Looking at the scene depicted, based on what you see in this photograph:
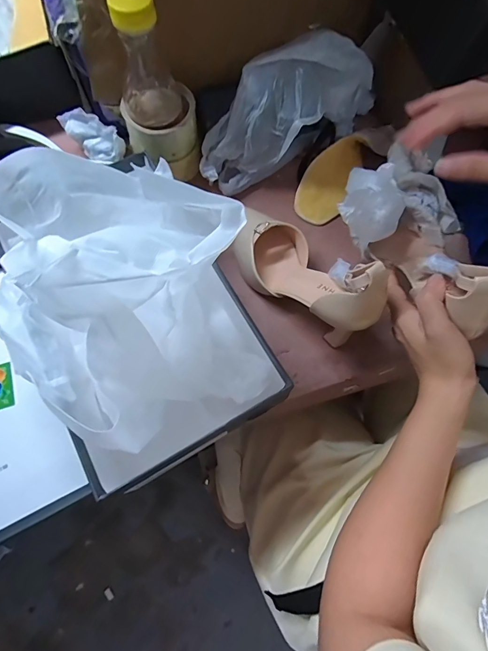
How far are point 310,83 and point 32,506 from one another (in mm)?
526

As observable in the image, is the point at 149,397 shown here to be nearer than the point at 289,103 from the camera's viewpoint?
Yes

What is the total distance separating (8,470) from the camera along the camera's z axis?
1.181 feet

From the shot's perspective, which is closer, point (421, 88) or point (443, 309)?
point (443, 309)

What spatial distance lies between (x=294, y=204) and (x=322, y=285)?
0.160 meters

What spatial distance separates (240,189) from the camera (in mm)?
477

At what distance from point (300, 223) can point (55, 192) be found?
0.289m

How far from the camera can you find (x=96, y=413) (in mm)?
299

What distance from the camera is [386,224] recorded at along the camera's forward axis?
335mm

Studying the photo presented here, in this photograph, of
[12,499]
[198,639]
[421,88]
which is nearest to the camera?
[12,499]

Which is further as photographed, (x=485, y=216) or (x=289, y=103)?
(x=485, y=216)

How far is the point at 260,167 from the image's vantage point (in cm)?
46.0

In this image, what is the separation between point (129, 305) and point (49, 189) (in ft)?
0.375

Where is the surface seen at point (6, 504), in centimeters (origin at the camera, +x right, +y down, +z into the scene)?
(-22.9, 17.3, 35.0)

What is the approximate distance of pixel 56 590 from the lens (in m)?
0.894

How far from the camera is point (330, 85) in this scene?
416 millimetres

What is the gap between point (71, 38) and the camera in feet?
1.214

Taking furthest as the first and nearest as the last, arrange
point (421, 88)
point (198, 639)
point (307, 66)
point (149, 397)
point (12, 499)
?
point (198, 639) → point (421, 88) → point (307, 66) → point (12, 499) → point (149, 397)

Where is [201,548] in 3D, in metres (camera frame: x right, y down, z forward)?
(-0.109, 0.578, 0.934)

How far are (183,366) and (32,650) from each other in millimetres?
1017

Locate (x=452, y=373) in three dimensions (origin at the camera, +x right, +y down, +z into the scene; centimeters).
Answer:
(16.3, 3.8, 27.9)

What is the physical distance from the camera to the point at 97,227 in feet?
1.063

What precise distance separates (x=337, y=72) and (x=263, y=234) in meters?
0.198
